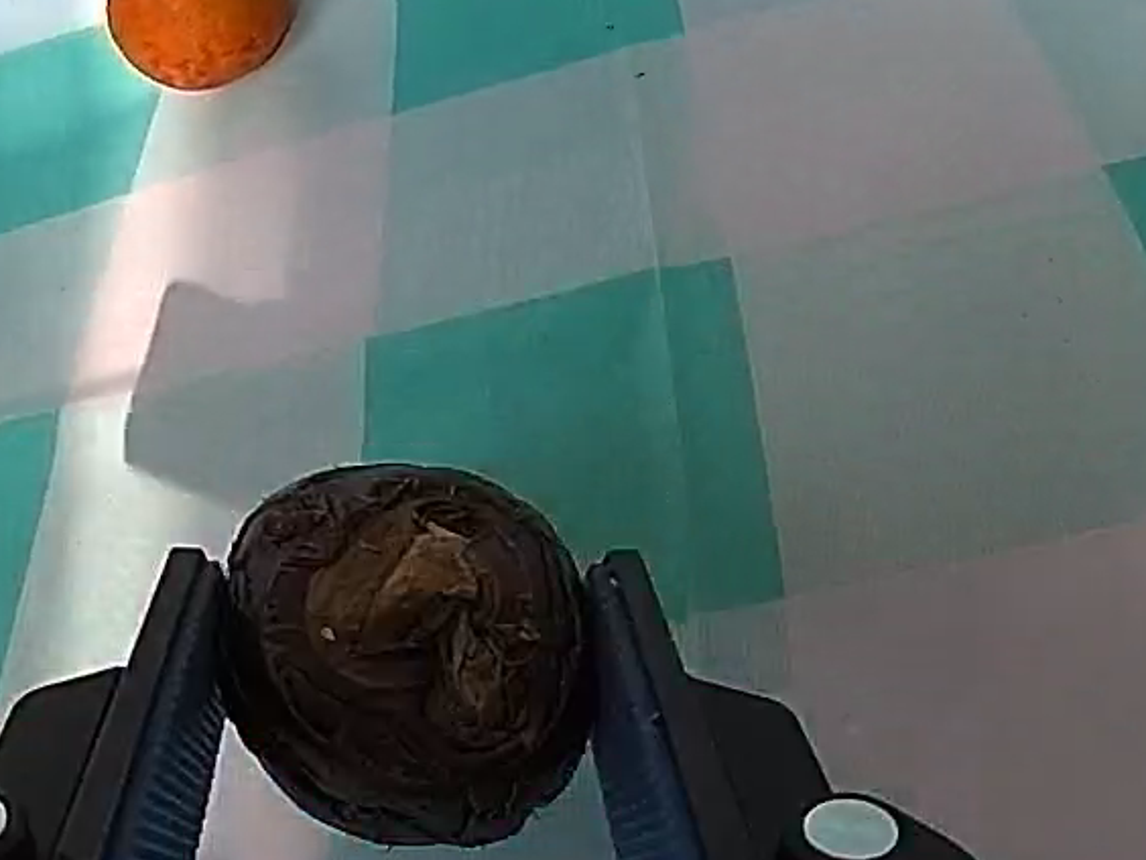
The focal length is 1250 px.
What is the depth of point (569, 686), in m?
0.106
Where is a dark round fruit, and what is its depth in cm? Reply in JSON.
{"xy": [411, 617], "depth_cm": 10.4}
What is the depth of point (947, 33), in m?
0.189
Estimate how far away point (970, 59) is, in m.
0.183
